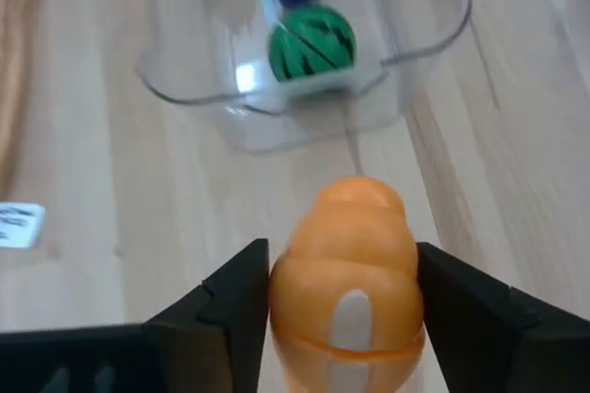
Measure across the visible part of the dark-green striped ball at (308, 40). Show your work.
Real size ≈ 5.7 cm
Edges: (269, 49), (352, 31)
Size in pixels = √((352 - 269)² + (49 - 31)²) = 85 px
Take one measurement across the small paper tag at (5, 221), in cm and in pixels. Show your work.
Real size ≈ 3.4 cm
Edges: (4, 246), (6, 203)
Size in pixels = √((6 - 4)² + (246 - 203)²) = 43 px
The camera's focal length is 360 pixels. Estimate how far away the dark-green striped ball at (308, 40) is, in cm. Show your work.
Distance from the camera = focal length × real size / size in pixels = 360 × 5.7 / 85 = 24.1 cm
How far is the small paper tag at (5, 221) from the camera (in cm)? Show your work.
Distance from the camera = focal length × real size / size in pixels = 360 × 3.4 / 43 = 28.5 cm
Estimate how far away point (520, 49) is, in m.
0.275
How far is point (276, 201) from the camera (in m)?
0.266
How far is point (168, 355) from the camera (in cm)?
4.0
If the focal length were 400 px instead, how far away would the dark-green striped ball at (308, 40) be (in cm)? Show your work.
Distance from the camera = focal length × real size / size in pixels = 400 × 5.7 / 85 = 26.8 cm
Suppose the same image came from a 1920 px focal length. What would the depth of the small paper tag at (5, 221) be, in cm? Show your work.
Distance from the camera = focal length × real size / size in pixels = 1920 × 3.4 / 43 = 151.8 cm
